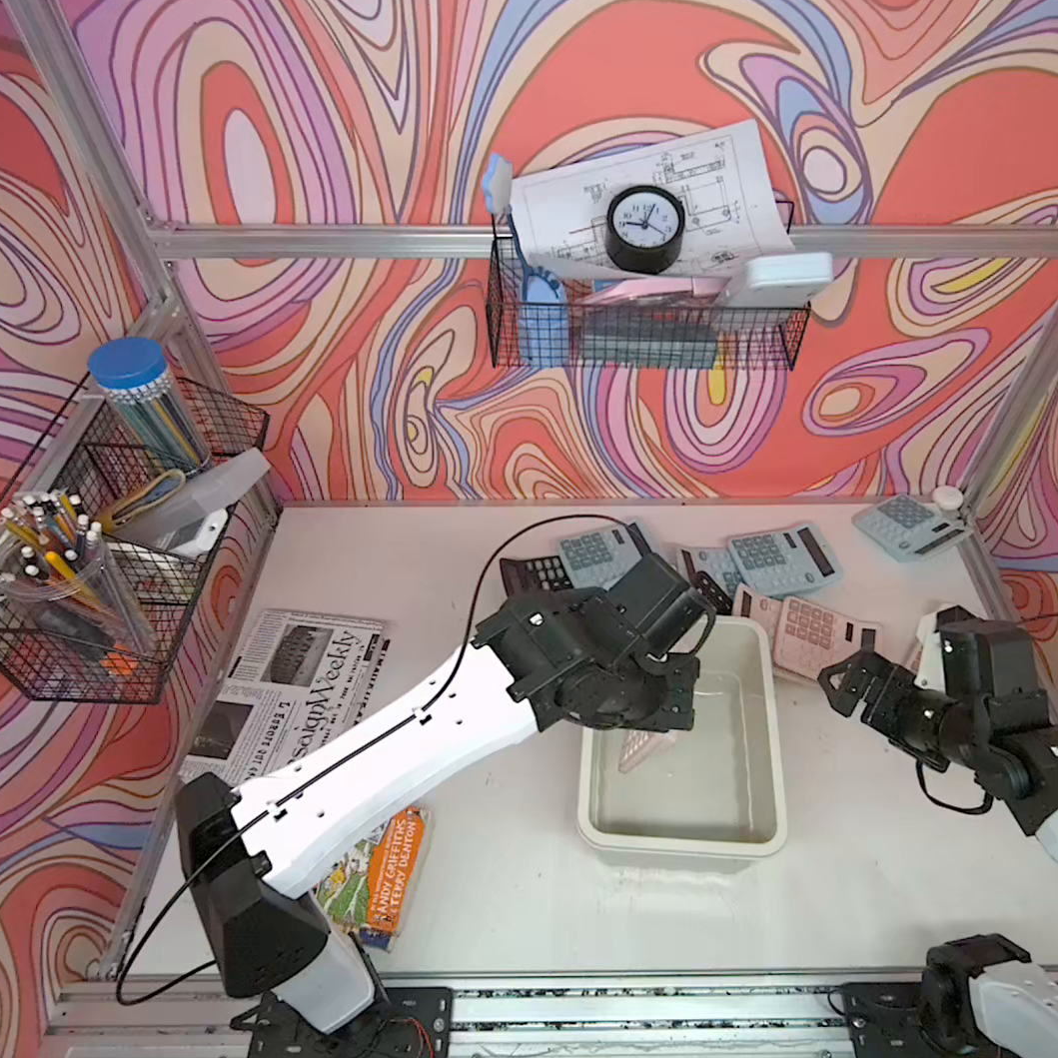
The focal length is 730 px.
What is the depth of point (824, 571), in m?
1.098
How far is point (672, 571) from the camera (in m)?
0.519
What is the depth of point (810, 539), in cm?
114.0
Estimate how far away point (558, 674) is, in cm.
45.8
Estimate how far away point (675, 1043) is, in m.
0.744
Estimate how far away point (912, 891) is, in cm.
83.9
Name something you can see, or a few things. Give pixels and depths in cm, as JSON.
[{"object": "black calculator face up", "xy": [531, 576], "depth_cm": 109.9}, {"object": "blue calculator", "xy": [787, 561], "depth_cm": 111.0}, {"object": "blue calculator far corner", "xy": [906, 528], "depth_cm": 116.7}]
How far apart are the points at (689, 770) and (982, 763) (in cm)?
41.8
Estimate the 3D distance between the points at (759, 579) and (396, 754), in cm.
75.6
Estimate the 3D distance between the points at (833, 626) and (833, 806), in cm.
26.7
